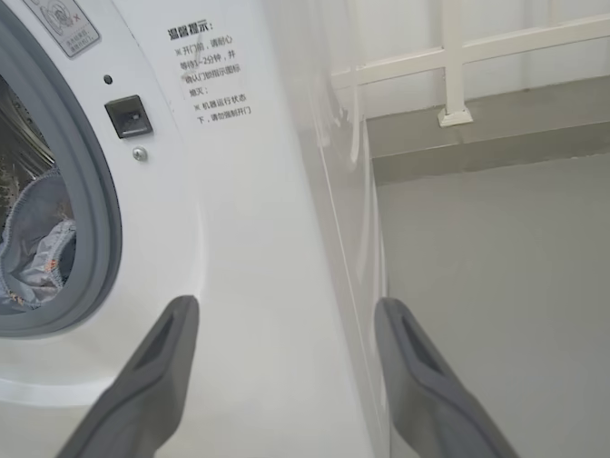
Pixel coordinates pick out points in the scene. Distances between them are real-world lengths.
Pixel (205,457) is how far from pixel (19,348)? Roughly is fine. Don't use digits.
=> twenty-one centimetres
I'm trying to figure out if pixel (528,295) or pixel (391,85) is closer to the camera. Which?
=> pixel (528,295)
Looking at this photo, is pixel (106,137) or pixel (205,457) farther from where the picture was taken?
=> pixel (205,457)
Work out how far pixel (19,348) is from the camera's viewpoint. Roughly is fine. Don't use digits.
=> forty centimetres
Which lies at the greater depth: pixel (435,1) or pixel (90,194)?
=> pixel (435,1)
